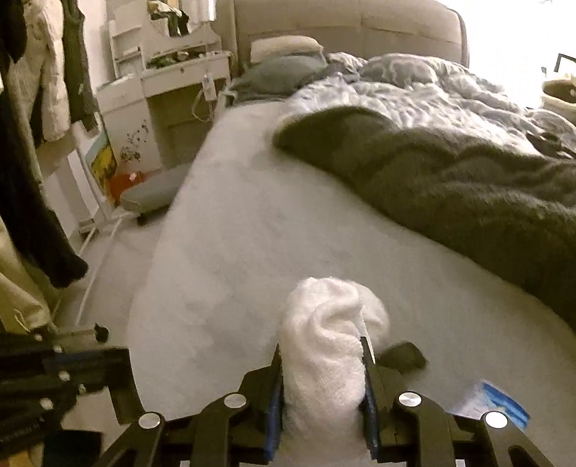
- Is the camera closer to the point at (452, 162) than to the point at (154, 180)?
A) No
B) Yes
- B
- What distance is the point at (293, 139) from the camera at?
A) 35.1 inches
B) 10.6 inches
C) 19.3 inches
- C
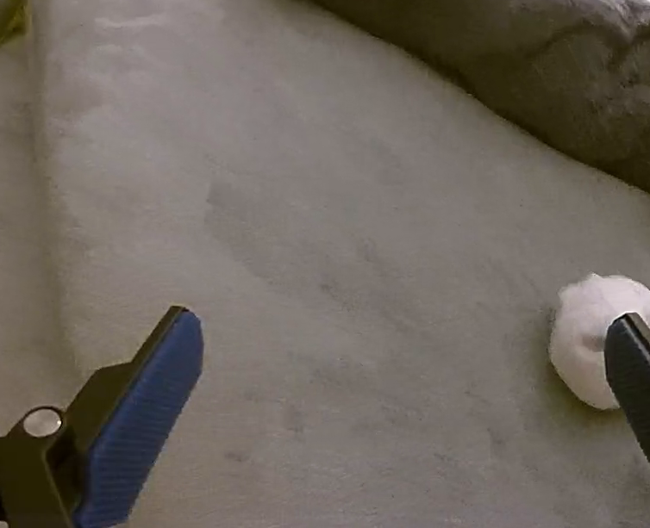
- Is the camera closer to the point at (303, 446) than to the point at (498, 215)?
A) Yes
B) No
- A
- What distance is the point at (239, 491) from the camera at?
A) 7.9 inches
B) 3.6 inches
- A
